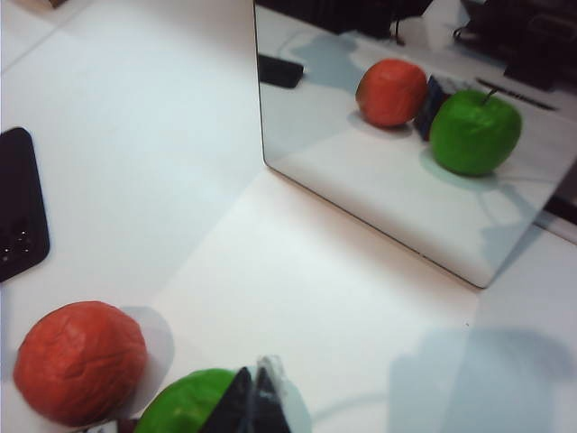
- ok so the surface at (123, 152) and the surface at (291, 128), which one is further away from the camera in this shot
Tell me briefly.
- Probably the surface at (123, 152).
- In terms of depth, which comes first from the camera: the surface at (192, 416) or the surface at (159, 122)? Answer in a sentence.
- That would be the surface at (192, 416).
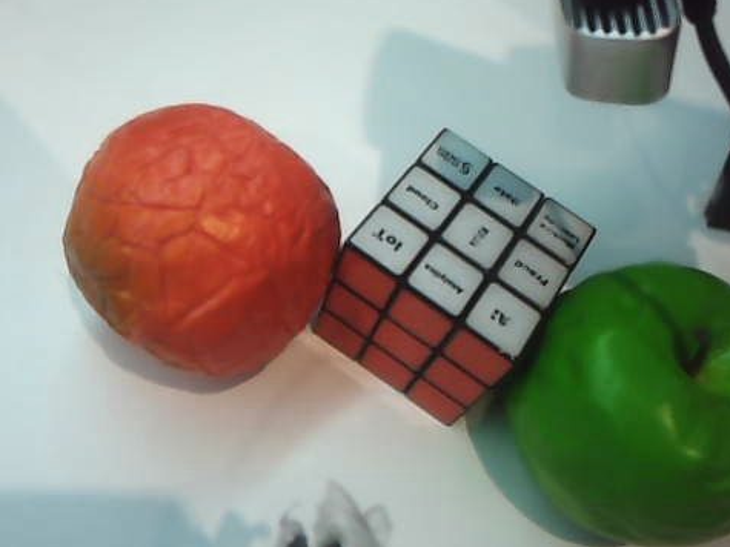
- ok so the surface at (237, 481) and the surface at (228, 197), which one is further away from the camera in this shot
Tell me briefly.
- Probably the surface at (237, 481).
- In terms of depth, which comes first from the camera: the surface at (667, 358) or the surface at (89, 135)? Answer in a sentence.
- That would be the surface at (667, 358).
